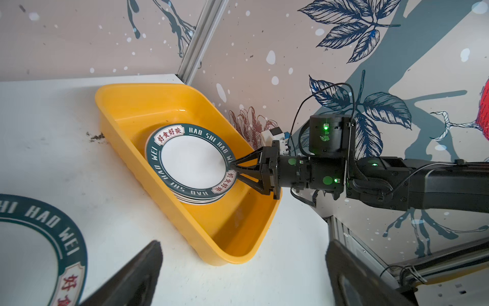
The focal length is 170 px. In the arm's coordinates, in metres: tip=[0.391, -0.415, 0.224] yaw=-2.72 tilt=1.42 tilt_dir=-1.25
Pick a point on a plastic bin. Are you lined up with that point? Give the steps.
Plastic bin: pixel (223, 227)
Going straight down, the gripper lands: below the image
Gap right in the image ≈ 0.086 m
Gap up in the image ≈ 0.137 m
Image right, in the arm's axes = (cos(yaw), sin(yaw)) = (cos(-2.72), sin(-2.72)) = (-0.912, -0.409)
Image up, in the arm's axes = (-sin(yaw), cos(yaw)) = (0.409, -0.912)
Move = gap right × image right + gap up × image up = 0.086 × (-0.912, -0.409) + 0.137 × (0.409, -0.912) = (-0.022, -0.160) m
New position = tip + move = (0.391, -0.415) + (-0.022, -0.160) = (0.369, -0.575) m
Length of the move = √((-0.022)² + (-0.160)²) = 0.162 m
Lined up (within 0.02 m)? 0.162 ≥ 0.02, so no
